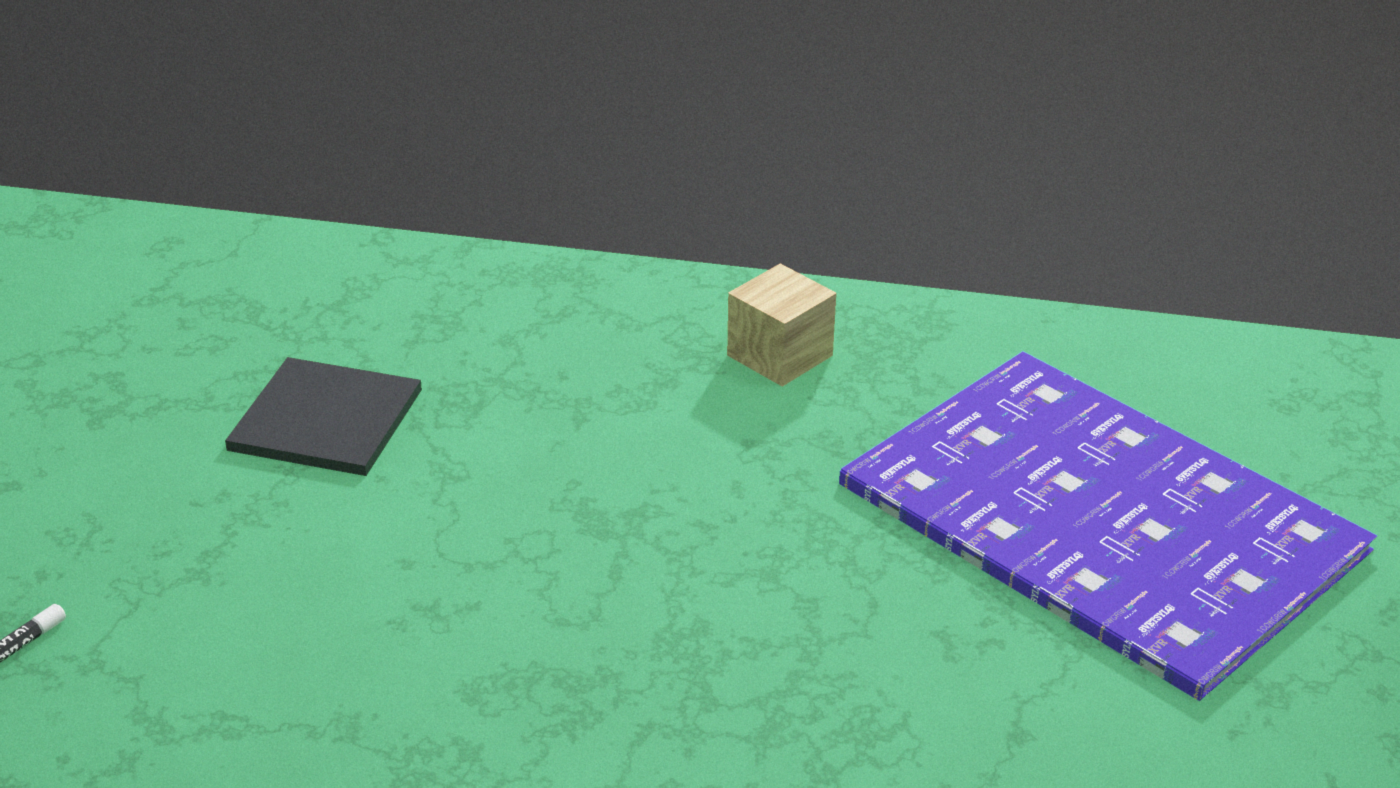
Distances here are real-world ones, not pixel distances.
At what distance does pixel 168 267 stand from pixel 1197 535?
1.935 ft

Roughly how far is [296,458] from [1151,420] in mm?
432

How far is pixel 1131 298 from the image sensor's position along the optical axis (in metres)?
2.35

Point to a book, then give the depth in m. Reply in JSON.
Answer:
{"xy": [1111, 520], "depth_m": 1.006}

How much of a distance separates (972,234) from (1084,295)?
0.17 m

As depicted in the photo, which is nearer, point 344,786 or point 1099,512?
point 344,786

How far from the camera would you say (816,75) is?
9.107 ft

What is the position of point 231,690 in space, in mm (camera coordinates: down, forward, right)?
(130, 920, -205)

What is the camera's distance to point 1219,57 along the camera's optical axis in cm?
282.8

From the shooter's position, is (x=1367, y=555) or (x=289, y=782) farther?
(x=1367, y=555)

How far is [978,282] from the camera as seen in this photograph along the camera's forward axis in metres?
2.38

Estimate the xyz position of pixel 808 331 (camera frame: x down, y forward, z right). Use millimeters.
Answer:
(-33, 1102, 57)

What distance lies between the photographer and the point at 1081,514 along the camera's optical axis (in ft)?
3.31

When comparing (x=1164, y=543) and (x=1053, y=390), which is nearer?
(x=1164, y=543)

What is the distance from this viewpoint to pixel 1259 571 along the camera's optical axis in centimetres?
97.6

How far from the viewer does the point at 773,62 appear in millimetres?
2805

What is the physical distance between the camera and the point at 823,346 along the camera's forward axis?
1119 mm

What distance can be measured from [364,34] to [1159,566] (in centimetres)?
207.7
